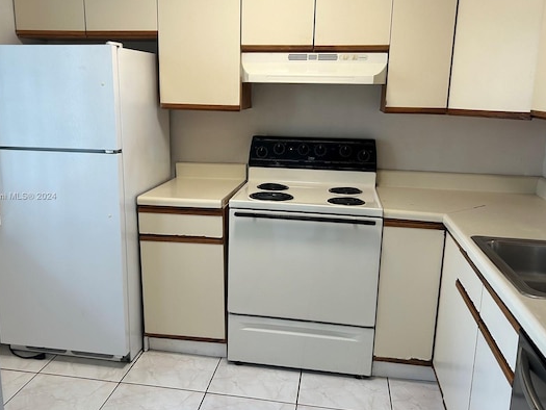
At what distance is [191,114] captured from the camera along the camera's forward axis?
2900mm

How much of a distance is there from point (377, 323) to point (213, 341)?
34.5 inches

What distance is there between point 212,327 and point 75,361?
0.77 meters

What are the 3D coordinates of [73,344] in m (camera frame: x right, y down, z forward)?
(-1.06, 0.74, 2.47)

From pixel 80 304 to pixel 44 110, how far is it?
38.8 inches

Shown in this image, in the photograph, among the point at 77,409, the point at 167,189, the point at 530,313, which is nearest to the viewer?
the point at 530,313

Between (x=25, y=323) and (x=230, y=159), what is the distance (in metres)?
1.46

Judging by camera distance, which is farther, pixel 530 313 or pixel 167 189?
pixel 167 189

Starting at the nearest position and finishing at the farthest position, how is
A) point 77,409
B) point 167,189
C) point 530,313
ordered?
point 530,313 → point 77,409 → point 167,189

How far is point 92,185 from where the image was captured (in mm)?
2251

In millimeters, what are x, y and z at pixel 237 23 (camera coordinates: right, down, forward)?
(-183, -937, 2414)

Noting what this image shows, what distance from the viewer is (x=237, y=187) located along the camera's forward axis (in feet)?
8.95

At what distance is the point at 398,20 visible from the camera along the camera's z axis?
2315 mm

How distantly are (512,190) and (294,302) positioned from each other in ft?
4.59

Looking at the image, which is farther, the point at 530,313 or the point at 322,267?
the point at 322,267

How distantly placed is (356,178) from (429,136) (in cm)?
48

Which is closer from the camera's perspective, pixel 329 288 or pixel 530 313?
pixel 530 313

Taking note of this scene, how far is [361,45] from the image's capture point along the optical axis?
7.76 ft

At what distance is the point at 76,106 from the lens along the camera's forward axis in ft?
7.12

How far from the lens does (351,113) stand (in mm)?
2773

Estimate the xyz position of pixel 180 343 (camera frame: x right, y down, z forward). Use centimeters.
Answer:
(-52, 77, 262)

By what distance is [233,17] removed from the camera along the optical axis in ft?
7.90

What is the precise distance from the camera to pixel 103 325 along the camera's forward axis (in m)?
2.42
